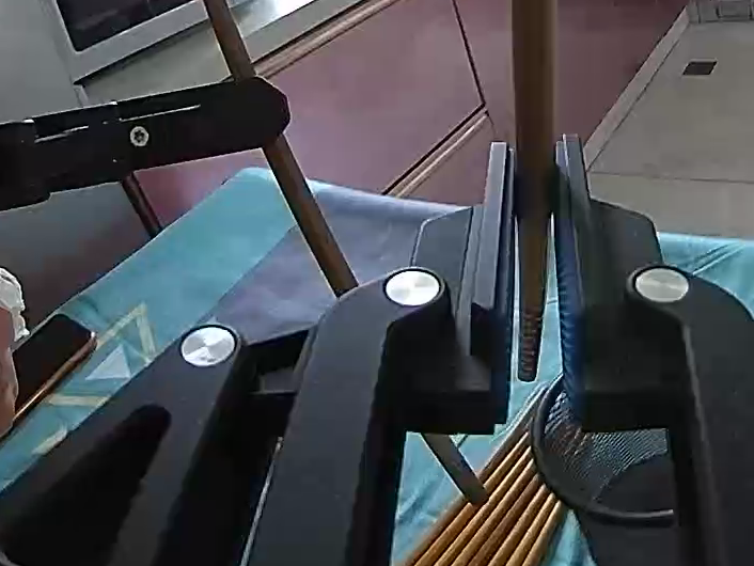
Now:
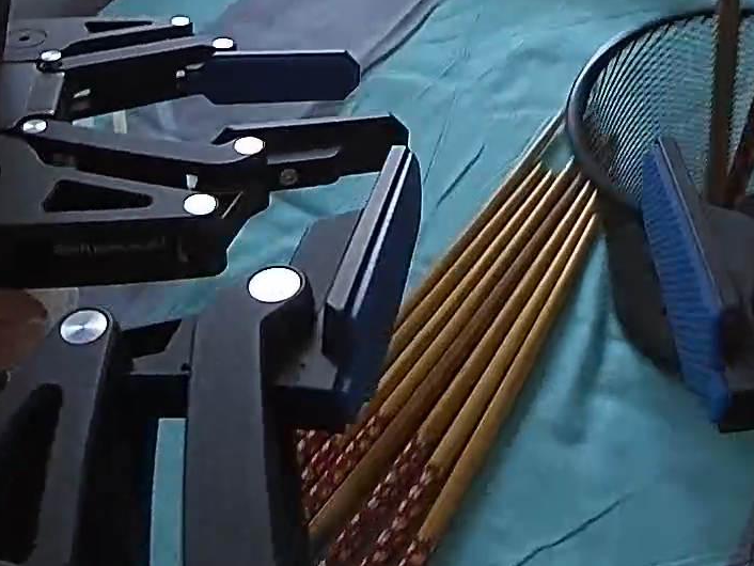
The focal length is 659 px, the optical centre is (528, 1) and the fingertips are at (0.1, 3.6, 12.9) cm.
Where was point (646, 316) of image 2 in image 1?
[606, 563]
